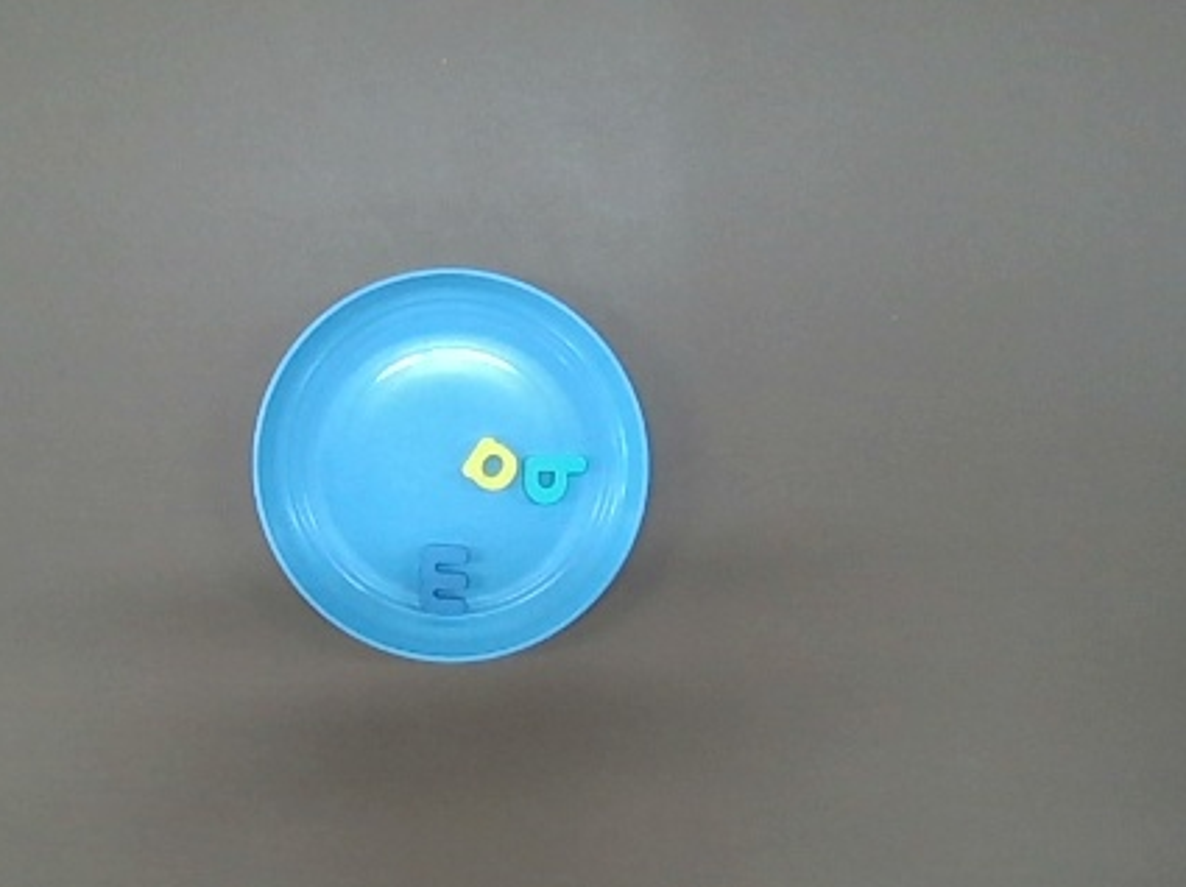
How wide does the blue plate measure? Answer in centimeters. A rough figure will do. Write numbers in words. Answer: twenty centimetres
